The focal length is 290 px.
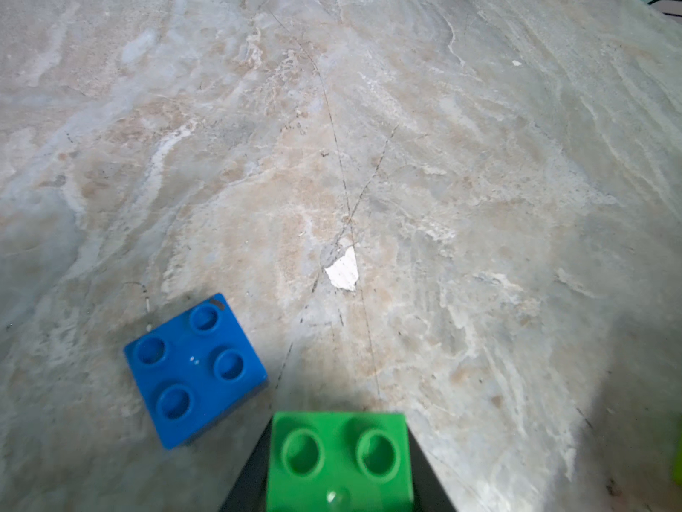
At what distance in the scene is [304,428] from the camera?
0.065 meters

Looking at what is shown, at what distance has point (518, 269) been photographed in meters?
0.150

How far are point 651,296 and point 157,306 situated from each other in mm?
244

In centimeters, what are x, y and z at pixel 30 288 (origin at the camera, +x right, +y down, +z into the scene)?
(-11.8, 1.1, 10.5)

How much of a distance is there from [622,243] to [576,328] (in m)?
0.073

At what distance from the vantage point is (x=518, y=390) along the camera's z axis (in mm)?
121

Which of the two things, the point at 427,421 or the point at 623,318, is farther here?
the point at 623,318

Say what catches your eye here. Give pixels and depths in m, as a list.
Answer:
- green brick (337, 461): 0.064 m

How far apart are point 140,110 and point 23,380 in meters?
0.128

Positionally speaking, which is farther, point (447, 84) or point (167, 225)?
point (447, 84)

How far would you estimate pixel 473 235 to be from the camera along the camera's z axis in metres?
0.155

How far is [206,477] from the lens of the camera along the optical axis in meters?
0.089

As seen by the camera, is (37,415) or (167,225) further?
(167,225)

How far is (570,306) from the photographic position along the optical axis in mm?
145

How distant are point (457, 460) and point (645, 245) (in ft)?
0.570

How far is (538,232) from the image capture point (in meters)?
0.164

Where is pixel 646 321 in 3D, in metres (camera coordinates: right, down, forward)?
(0.157, 0.031, 0.150)

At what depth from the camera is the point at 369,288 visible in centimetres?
13.0
